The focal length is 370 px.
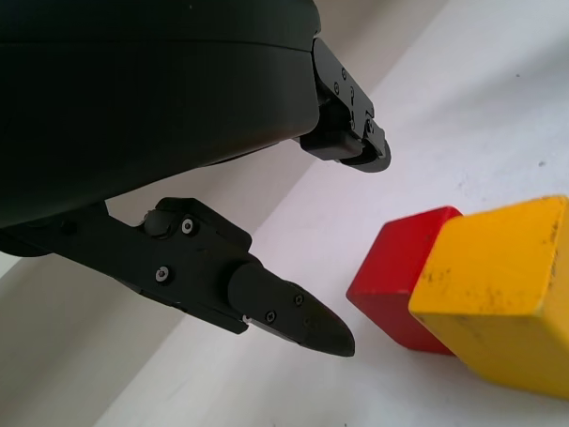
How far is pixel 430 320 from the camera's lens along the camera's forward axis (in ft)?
0.405

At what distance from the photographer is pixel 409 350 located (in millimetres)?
179

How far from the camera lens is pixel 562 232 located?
0.105 metres

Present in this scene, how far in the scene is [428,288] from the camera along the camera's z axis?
0.128m

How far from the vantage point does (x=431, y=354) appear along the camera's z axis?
6.66 inches

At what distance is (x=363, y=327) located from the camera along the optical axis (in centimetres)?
21.1

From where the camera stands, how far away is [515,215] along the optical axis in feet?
0.391

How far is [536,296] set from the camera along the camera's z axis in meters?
0.097

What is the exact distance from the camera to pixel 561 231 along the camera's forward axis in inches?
4.10
